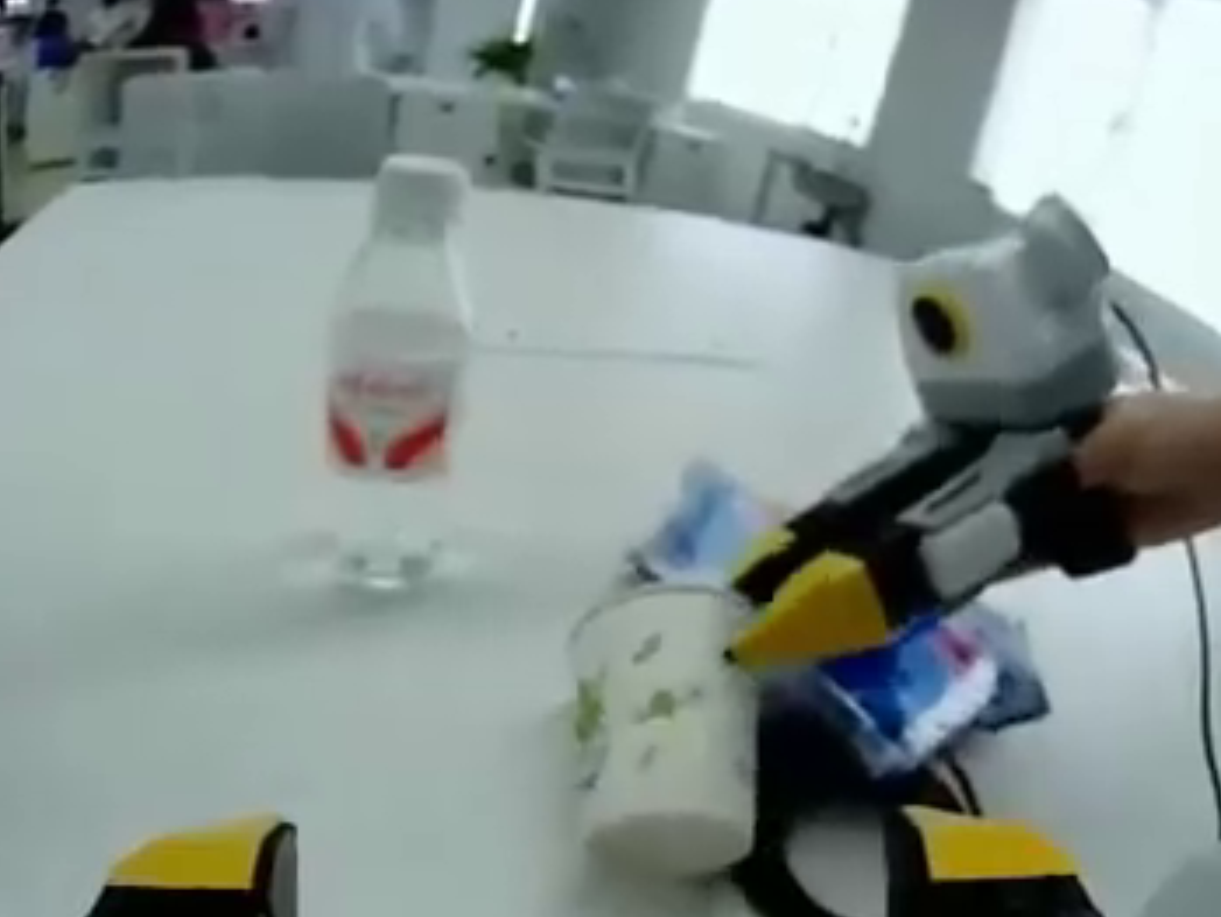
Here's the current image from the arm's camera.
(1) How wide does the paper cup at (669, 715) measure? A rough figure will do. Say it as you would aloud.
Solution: six centimetres
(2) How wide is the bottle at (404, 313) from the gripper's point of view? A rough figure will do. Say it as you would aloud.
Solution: five centimetres
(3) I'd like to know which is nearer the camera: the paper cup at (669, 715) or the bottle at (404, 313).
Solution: the paper cup
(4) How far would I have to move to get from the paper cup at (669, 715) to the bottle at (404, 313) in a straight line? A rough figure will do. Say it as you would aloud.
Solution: sixteen centimetres
